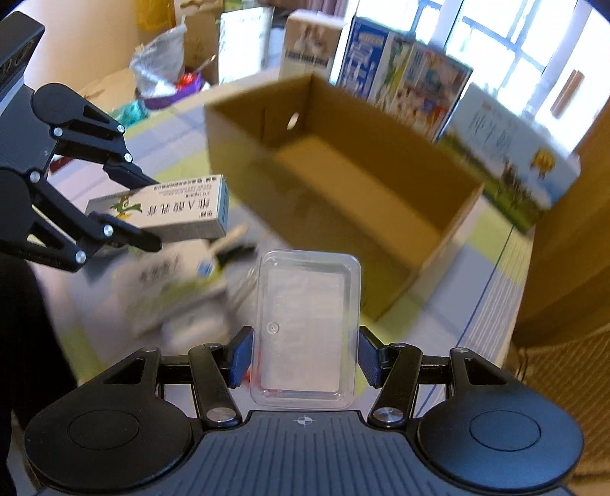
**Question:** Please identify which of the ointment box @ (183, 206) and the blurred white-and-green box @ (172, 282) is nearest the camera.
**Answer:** the ointment box

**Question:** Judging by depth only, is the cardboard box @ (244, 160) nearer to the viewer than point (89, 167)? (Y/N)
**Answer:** Y

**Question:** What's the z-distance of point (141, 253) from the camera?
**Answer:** 0.276 m

